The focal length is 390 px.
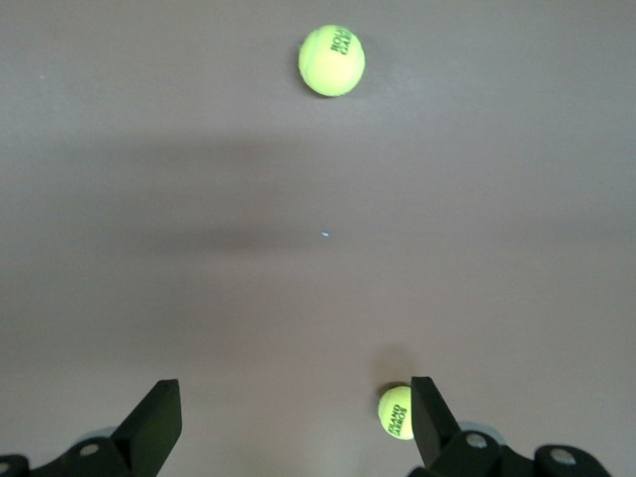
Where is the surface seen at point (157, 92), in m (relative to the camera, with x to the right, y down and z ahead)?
(-0.182, -0.165, 0.442)

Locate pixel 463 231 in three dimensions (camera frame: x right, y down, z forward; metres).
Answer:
(0.188, -0.008, 0.503)

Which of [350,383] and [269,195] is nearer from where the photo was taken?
[269,195]

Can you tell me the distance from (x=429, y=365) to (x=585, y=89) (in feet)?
1.33

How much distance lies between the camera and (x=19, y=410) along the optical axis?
559 millimetres

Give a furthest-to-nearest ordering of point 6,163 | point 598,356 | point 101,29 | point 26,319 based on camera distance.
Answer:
point 598,356 → point 26,319 → point 6,163 → point 101,29

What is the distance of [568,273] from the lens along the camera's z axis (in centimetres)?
52.6

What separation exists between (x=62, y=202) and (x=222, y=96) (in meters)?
0.24

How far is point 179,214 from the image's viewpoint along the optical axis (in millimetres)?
484

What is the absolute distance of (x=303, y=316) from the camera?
531 mm

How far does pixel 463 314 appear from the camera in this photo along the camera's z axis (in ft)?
1.77

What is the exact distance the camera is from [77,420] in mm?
568

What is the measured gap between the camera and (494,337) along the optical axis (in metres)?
0.55

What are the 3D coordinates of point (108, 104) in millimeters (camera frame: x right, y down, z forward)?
(-238, -152, 444)

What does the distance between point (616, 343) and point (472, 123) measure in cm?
39.7

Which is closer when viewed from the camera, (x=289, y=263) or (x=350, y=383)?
(x=289, y=263)

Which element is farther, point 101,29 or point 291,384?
point 291,384

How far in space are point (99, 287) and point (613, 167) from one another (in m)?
0.68

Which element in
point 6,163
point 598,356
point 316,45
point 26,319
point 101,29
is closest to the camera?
point 316,45

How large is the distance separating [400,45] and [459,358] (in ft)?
1.39

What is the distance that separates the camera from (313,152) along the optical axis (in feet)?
1.53

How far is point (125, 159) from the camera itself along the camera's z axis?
1.517 ft

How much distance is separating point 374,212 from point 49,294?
0.44m
